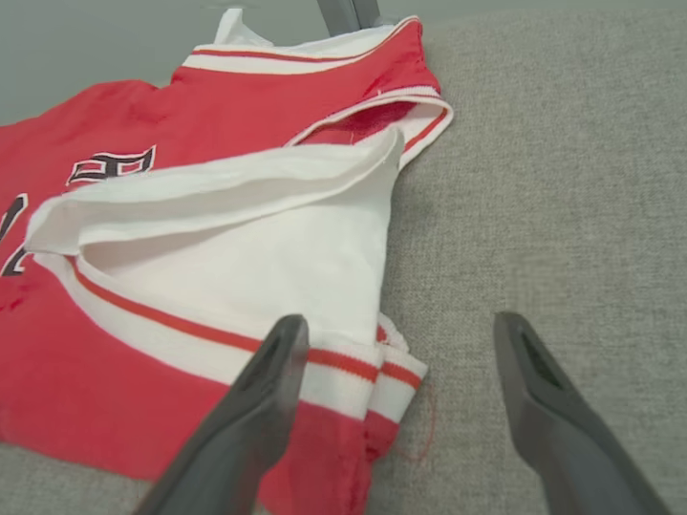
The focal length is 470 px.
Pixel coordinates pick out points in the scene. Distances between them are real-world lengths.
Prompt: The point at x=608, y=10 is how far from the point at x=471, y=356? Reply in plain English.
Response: 20.3 centimeters or so.

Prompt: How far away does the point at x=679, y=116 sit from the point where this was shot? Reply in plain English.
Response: It's about 16.1 centimeters away.

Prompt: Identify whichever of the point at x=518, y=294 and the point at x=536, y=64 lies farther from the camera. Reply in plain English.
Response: It would be the point at x=536, y=64.

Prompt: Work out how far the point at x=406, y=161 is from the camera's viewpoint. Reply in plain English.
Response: The camera is 18.3 centimeters from the point at x=406, y=161.

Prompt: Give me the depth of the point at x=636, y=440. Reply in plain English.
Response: The camera is 9.9 centimeters from the point at x=636, y=440.

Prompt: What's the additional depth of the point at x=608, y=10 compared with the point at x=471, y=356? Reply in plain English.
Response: By about 10.0 centimeters.

